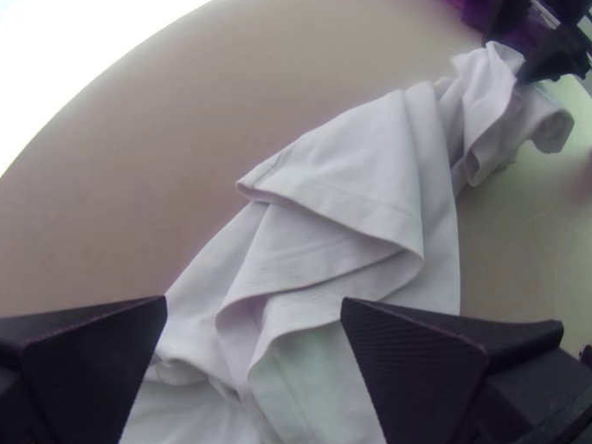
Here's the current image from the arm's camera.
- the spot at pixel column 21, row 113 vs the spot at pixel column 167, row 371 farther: the spot at pixel column 21, row 113
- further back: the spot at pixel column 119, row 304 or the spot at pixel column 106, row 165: the spot at pixel column 106, row 165
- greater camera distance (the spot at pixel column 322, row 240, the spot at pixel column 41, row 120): the spot at pixel column 41, row 120
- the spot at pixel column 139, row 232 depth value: 235 millimeters
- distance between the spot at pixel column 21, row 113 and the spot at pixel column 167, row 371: 435 millimeters
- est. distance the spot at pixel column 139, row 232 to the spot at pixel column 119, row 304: 182 millimeters
